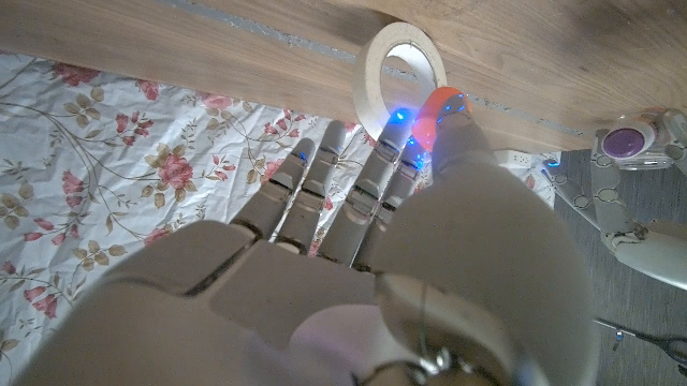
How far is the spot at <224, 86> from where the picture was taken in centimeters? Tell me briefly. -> 41.5cm, roughly.
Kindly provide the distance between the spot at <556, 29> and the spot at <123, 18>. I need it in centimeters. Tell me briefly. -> Somewhere around 44.2cm.
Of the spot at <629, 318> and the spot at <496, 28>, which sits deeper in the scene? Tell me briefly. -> The spot at <629, 318>, I'd say.
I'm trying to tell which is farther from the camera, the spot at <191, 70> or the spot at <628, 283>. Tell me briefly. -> Probably the spot at <628, 283>.
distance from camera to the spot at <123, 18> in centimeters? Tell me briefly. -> Looks like 25.5cm.
